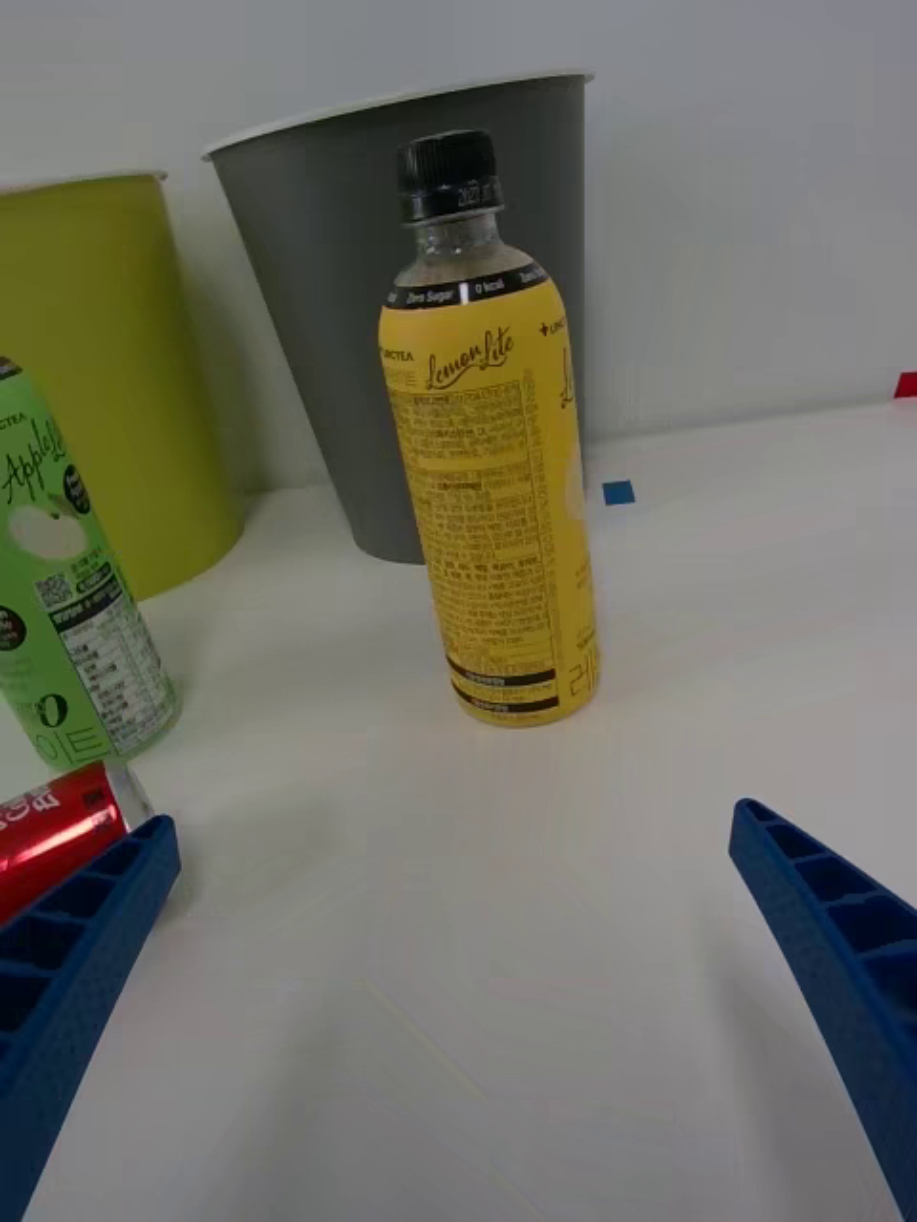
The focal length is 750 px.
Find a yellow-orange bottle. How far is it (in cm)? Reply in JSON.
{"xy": [490, 461], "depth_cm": 24.2}
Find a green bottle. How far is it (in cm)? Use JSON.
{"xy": [79, 594], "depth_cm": 29.1}
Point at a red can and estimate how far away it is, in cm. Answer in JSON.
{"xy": [58, 831], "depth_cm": 22.5}
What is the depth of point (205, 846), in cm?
27.4
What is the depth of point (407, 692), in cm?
33.7
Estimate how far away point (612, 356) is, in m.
0.54
